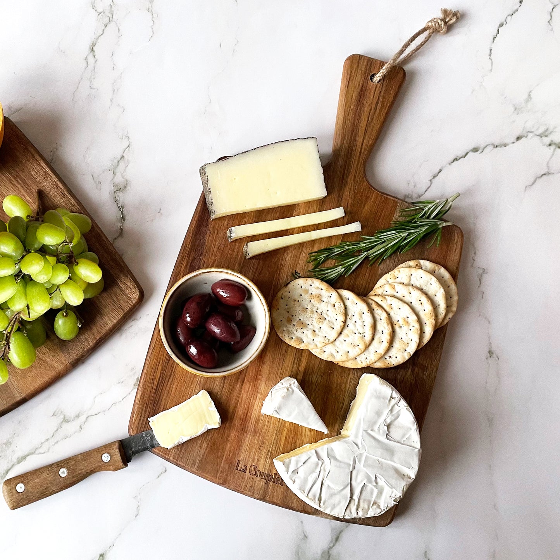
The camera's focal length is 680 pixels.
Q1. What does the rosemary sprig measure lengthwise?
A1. 13.2 centimetres.

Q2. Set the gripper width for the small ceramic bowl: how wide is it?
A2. 8.1 centimetres.

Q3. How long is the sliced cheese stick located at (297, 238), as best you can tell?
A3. 9.4 centimetres.

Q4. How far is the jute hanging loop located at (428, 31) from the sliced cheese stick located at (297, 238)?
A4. 20.9 centimetres.

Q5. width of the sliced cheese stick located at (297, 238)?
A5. 0.8 centimetres.

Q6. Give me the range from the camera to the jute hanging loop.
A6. 56.3 centimetres.

